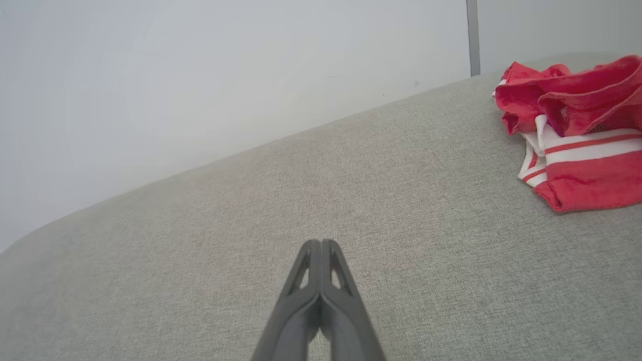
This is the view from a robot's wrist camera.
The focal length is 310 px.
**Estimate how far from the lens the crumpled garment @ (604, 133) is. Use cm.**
19.4 cm

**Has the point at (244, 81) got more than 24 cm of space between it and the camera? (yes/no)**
yes

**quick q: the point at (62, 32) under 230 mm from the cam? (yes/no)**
no

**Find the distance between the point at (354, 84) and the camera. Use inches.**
23.6 in

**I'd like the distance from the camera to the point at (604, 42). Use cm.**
58.1 cm

